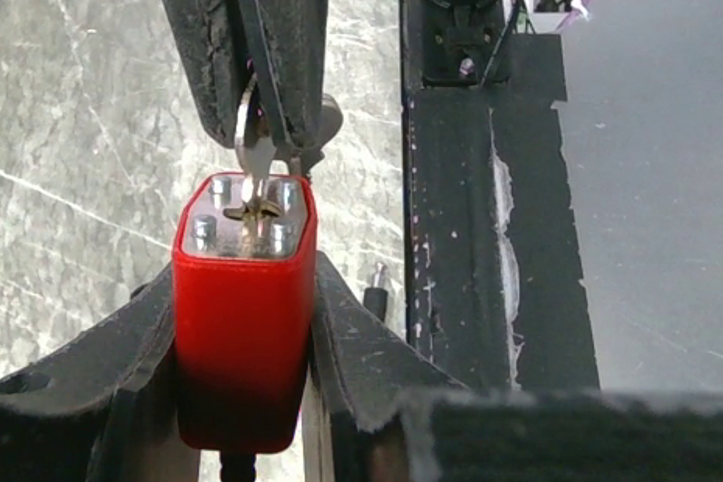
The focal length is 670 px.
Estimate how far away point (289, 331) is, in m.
0.091
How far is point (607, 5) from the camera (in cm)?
56.3
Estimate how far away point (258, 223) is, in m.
0.090
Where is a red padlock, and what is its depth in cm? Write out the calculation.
Location: (241, 257)
Edges: (174, 311), (311, 315)
Span in pixels = √((311 − 174)² + (315 − 311)²) = 137 px
Physical span ≈ 1.8 cm
Depth = focal length × physical span / span in pixels = 670 × 1.8 / 137 = 8.8 cm
